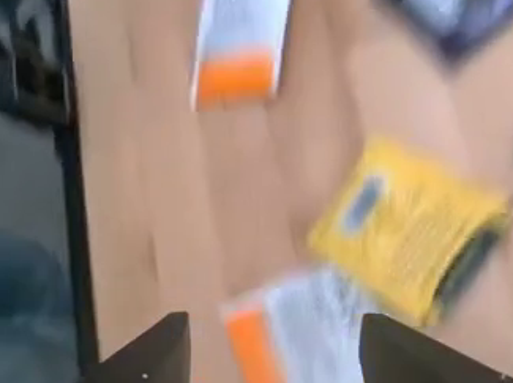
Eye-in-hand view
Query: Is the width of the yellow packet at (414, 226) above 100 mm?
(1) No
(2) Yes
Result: (1) No
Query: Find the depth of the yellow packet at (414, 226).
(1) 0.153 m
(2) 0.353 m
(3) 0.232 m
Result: (3) 0.232 m
